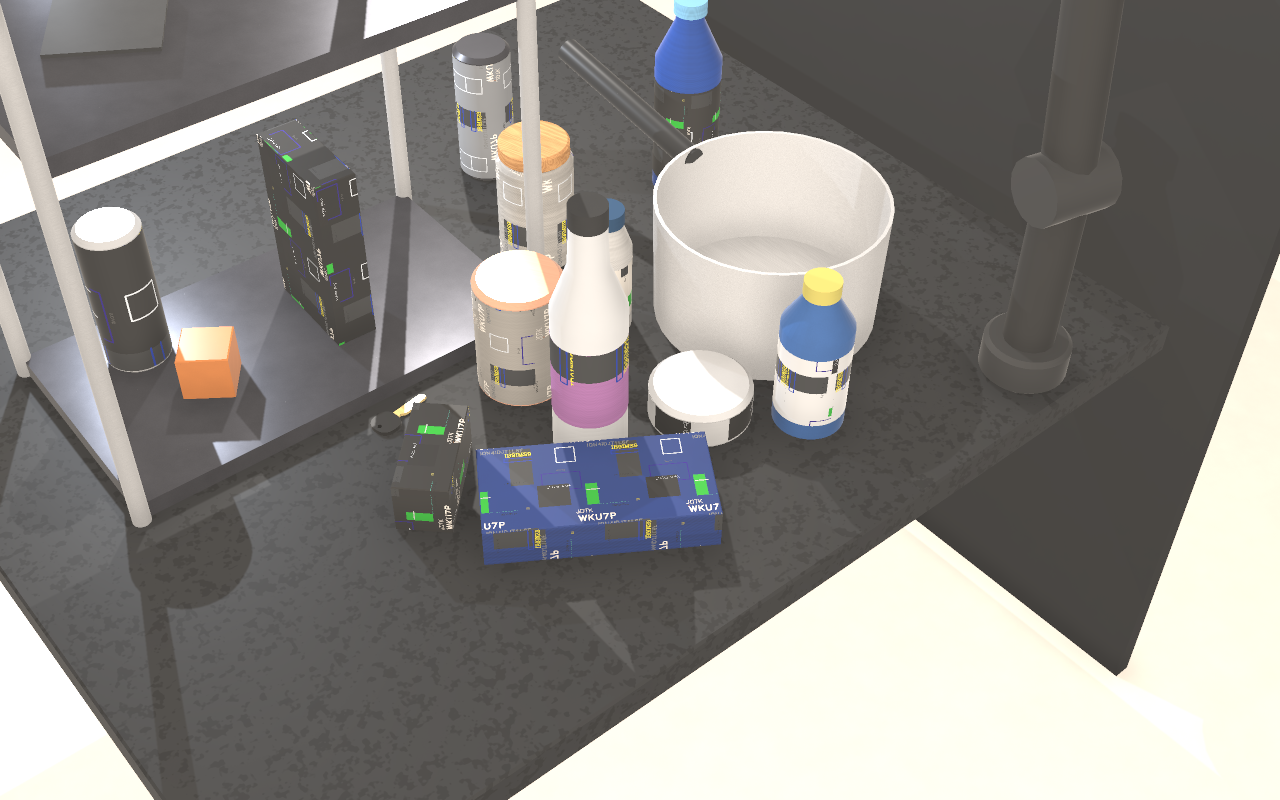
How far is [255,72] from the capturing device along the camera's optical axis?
1053mm

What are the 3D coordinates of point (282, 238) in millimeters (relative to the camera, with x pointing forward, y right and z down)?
(1324, -298, -135)

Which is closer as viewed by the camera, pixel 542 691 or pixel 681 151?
pixel 542 691

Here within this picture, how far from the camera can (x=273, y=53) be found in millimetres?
1070

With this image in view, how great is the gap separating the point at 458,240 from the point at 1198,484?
113.1 centimetres

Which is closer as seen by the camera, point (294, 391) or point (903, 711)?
point (294, 391)

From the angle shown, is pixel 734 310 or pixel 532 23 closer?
pixel 532 23

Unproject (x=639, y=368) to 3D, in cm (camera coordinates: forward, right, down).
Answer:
(133.2, 0.0, -2.6)

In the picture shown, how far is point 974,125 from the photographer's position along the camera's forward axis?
5.361 feet

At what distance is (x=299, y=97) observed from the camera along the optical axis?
270.8cm

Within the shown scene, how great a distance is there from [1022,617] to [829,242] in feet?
2.26

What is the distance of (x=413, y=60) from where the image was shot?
1677mm

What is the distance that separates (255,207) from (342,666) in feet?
1.81

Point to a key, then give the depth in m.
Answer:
(393, 419), 1.279 m

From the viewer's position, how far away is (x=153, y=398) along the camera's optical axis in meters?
1.28

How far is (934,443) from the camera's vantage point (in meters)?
1.27

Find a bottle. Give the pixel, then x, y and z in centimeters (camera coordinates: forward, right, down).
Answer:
(589,332), at (115.5, -3.7, -4.9)

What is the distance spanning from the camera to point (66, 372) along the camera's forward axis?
129.6 cm

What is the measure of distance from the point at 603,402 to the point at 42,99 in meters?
0.45
